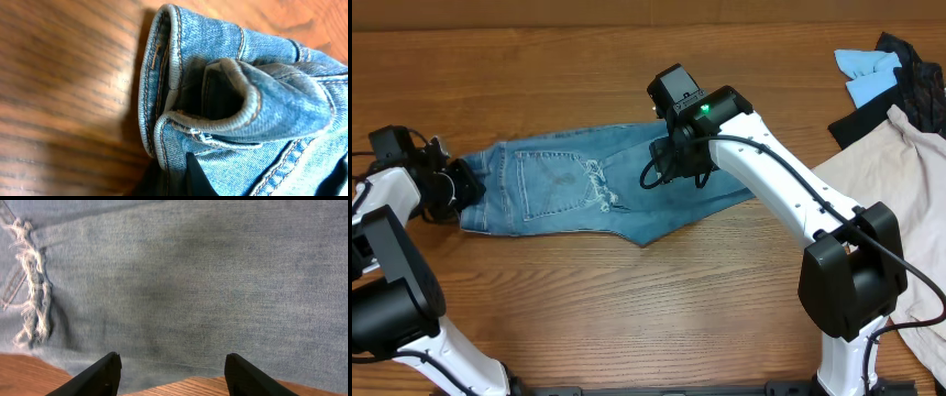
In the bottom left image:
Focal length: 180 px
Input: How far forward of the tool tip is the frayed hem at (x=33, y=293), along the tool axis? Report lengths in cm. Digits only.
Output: 11.0
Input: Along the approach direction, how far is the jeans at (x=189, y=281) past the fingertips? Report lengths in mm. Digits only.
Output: 105
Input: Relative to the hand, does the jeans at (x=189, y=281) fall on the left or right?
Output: right
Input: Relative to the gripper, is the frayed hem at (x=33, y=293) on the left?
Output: yes
